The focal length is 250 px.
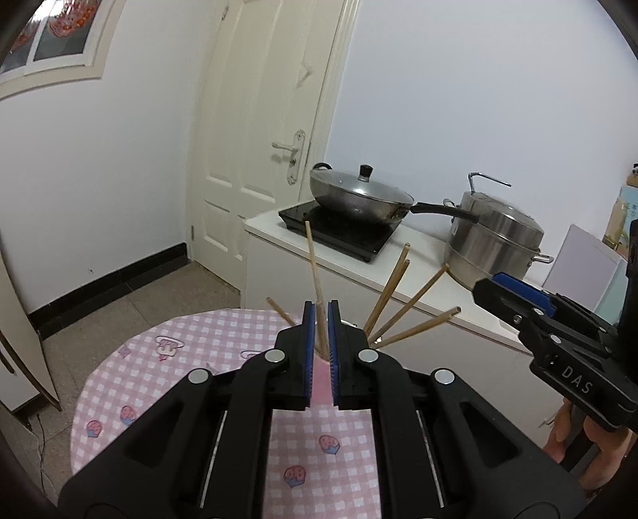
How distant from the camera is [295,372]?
74mm

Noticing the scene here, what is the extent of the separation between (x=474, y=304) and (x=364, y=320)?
27.9 cm

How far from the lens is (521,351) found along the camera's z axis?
0.390m

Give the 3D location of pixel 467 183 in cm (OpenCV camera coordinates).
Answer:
(53.3, -22.7, 76.7)

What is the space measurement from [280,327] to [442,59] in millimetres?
1018

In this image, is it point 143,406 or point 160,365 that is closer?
point 143,406

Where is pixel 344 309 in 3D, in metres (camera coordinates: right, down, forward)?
(0.056, 0.149, 0.574)

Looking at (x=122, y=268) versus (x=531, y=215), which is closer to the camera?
(x=531, y=215)

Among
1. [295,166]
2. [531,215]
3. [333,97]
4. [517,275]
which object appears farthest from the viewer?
[295,166]

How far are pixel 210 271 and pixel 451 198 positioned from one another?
5.117ft

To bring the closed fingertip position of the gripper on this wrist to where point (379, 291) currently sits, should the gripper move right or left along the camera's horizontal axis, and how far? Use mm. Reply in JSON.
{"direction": "right", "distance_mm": 127}

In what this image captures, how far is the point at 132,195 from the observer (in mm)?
1156

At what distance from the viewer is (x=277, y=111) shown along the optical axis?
1026 millimetres

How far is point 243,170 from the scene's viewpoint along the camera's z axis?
4.030 ft

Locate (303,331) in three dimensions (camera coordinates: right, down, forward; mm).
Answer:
(-7, 34, 94)

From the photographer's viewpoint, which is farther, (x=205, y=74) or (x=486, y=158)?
(x=205, y=74)

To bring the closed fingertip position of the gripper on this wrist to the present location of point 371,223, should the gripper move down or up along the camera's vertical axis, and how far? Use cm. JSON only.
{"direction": "up", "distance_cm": 9.6}

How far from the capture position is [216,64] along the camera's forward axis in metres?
1.085

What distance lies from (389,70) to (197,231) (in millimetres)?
1512

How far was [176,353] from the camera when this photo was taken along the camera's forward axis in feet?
1.041

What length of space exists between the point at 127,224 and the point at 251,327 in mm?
1354

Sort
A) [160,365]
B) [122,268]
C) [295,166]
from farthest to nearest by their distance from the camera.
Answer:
[122,268], [295,166], [160,365]

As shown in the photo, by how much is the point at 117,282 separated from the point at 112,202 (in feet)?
1.753

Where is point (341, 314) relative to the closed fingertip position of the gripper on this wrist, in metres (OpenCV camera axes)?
(0.050, 0.131, 0.451)

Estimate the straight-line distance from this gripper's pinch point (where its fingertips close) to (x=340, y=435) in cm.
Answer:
26.0

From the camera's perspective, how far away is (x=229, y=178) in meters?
1.292

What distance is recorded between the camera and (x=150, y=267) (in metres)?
1.442
